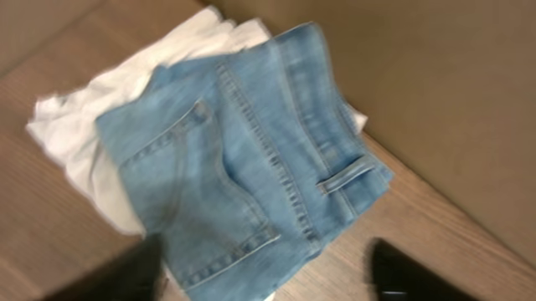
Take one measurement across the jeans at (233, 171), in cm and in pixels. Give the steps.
Physical span ≈ 21.2 cm
Endpoints: (140, 218), (350, 114)
Span in the image = √((350 - 140)² + (218 - 114)²) = 234 px
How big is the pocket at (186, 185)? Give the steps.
Physical span ≈ 12.6 cm
Endpoints: (159, 135), (230, 266)
Span in the image = √((230 - 159)² + (266 - 135)²) = 149 px
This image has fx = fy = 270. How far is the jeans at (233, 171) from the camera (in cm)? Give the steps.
Depth = focal length · physical span / span in the image = 270 · 21.2 / 234 = 24.5 cm
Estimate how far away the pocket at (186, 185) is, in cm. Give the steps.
Depth = focal length · physical span / span in the image = 270 · 12.6 / 149 = 22.8 cm
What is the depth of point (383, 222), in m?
0.375
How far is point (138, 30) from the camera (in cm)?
36.0
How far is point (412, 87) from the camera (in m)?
0.294
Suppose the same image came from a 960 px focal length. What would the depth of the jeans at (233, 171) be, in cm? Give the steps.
Depth = focal length · physical span / span in the image = 960 · 21.2 / 234 = 87.0 cm
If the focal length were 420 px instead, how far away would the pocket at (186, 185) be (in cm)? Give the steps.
Depth = focal length · physical span / span in the image = 420 · 12.6 / 149 = 35.5 cm
